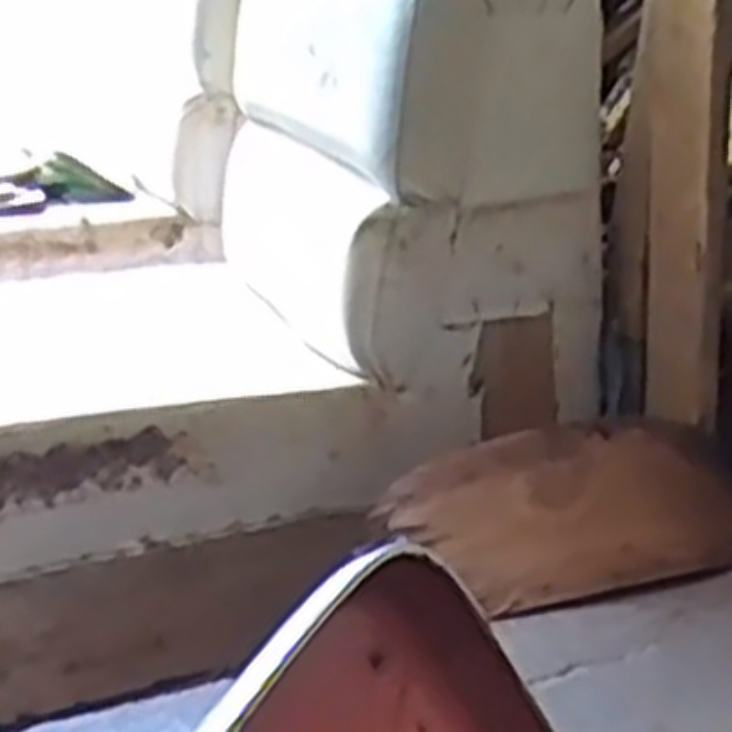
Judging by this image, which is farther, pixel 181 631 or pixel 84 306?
pixel 84 306

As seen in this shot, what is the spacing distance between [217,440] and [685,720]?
0.50m

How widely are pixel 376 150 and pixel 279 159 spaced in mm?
372

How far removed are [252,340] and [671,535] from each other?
1.786ft

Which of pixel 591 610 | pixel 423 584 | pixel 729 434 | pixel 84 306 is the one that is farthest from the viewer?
pixel 84 306

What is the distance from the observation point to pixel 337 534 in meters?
1.29

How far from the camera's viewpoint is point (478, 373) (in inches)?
51.70

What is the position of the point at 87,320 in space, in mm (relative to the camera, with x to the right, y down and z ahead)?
(-353, -57, 1729)

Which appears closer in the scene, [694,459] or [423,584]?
[423,584]

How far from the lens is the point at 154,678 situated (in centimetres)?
128.6

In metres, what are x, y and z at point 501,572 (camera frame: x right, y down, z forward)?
(0.119, 0.181, 1.167)

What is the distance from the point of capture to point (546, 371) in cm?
134.8

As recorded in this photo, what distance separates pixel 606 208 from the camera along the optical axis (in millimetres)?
1347

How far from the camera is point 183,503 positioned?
1.25 m

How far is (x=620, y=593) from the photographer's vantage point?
1148mm

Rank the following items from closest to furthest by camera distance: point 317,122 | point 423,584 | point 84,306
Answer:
point 423,584 → point 317,122 → point 84,306

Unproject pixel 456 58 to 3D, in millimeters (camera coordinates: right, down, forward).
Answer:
(80, -270, 1199)

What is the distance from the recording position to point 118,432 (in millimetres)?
1214

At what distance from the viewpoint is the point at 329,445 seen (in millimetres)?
1272

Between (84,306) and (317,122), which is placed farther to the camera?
(84,306)

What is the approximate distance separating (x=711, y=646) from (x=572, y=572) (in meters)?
0.15

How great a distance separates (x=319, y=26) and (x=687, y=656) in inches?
28.41

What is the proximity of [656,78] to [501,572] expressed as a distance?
0.47 metres
